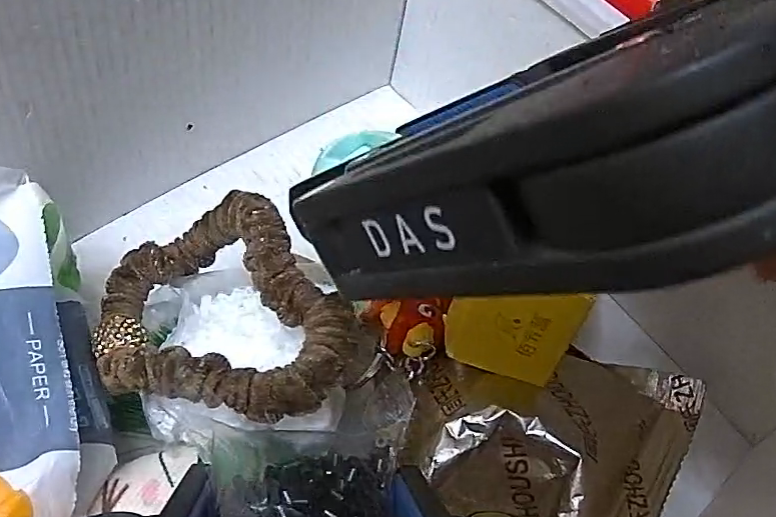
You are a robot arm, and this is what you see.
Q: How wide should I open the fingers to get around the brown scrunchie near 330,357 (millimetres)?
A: About 54 millimetres across.
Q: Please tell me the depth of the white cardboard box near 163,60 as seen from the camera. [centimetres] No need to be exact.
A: About 22 centimetres from the camera.
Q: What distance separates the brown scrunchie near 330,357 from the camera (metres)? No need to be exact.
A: 0.16 metres from the camera.
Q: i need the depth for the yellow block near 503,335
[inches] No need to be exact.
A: The yellow block near 503,335 sits about 7 inches away.
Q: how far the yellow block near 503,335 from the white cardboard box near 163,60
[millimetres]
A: Around 127 millimetres, point to point.
